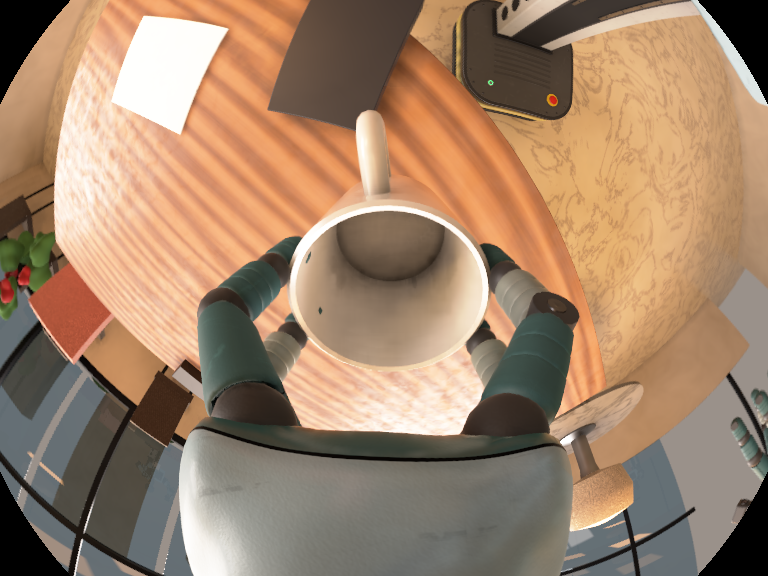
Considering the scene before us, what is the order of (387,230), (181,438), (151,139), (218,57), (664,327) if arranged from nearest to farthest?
(387,230), (218,57), (151,139), (181,438), (664,327)

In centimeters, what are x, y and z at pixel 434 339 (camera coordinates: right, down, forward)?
(2.8, 2.8, 13.6)

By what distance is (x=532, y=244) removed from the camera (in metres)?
0.391

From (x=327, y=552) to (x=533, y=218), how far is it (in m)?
0.455

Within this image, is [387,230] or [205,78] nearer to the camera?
[387,230]

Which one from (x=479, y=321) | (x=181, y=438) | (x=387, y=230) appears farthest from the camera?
(x=181, y=438)

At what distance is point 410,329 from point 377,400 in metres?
0.576

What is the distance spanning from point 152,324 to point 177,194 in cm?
47.4

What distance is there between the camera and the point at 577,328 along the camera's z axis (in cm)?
49.8

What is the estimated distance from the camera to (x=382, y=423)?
28.85 inches

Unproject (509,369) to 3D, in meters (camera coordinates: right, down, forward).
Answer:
(0.028, 0.018, 0.051)

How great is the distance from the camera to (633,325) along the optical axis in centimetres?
146.8

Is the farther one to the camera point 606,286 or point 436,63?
point 606,286

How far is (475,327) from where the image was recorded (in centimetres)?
11.4

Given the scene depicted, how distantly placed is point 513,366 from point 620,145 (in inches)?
64.08

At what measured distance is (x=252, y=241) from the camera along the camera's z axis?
0.407 metres

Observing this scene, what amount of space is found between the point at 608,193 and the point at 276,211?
1560 millimetres

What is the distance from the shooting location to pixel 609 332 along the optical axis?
150.5 centimetres

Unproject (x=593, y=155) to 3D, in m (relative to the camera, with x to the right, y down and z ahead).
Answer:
(1.051, -0.665, 0.859)

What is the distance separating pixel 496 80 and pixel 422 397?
3.299 ft

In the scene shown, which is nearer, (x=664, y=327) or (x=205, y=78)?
(x=205, y=78)

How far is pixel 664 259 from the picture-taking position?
1109 mm

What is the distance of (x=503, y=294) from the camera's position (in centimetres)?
8.8
